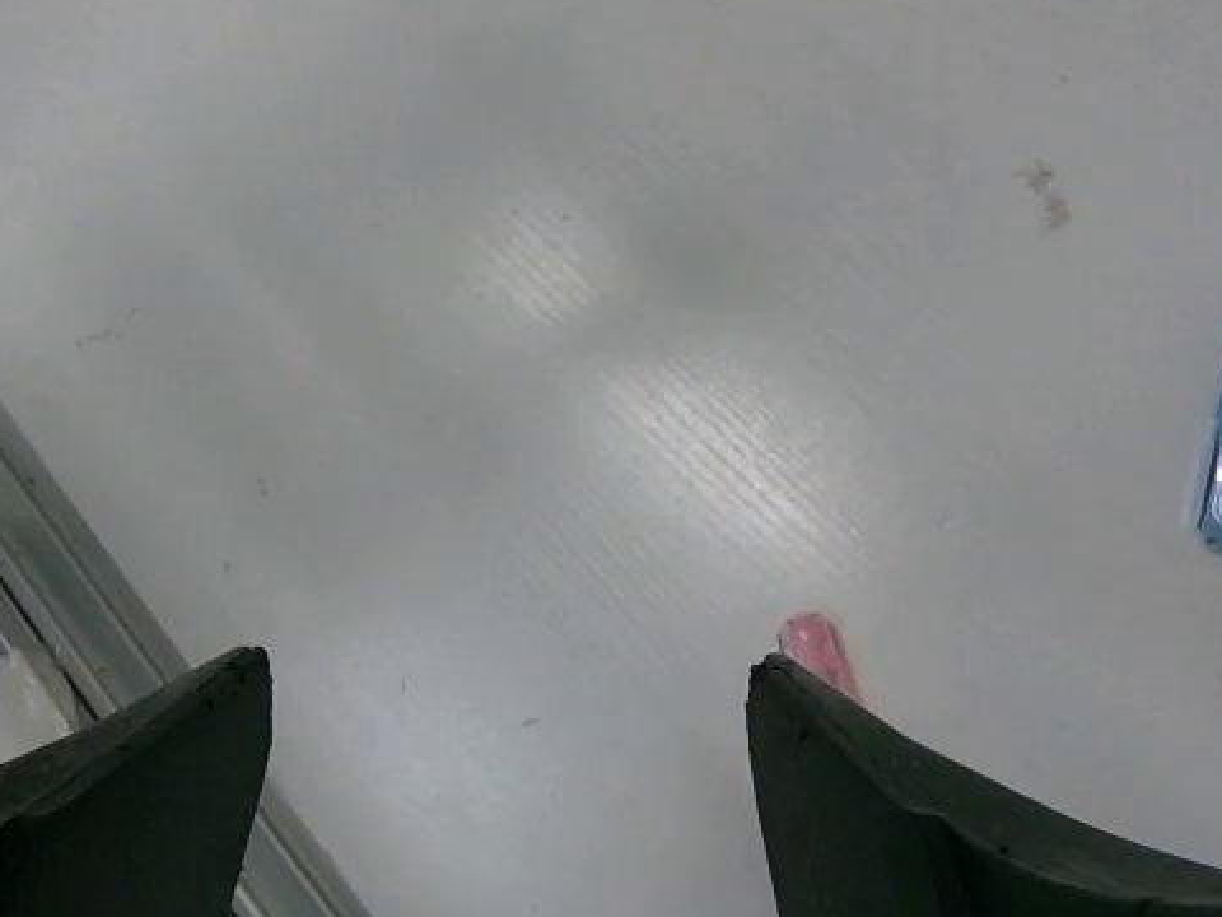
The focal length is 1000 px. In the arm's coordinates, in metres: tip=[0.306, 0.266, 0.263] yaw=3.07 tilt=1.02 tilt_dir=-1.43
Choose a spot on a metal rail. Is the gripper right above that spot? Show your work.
Metal rail: at (16, 528)
Where the gripper would land: (744, 669)
Gap right in the picture ~ -0.362 m
Gap up in the picture ~ 0.067 m
Picture right, in the arm's axes = (cos(yaw), sin(yaw)) = (cos(3.07), sin(3.07)) = (-0.997, 0.072)
Picture up, in the arm's axes = (-sin(yaw), cos(yaw)) = (-0.072, -0.997)
Move = gap right * picture right + gap up * picture up = -0.362 * (-0.997, 0.072) + 0.067 * (-0.072, -0.997) = (0.356, -0.093) m
Goal = tip + move = (0.306, 0.266) + (0.356, -0.093) = (0.662, 0.173) m
Distance to move = sqrt(0.356**2 + (-0.093)**2) = 0.368 m
Lined up (within 0.02 m)? 0.368 >= 0.02, so no
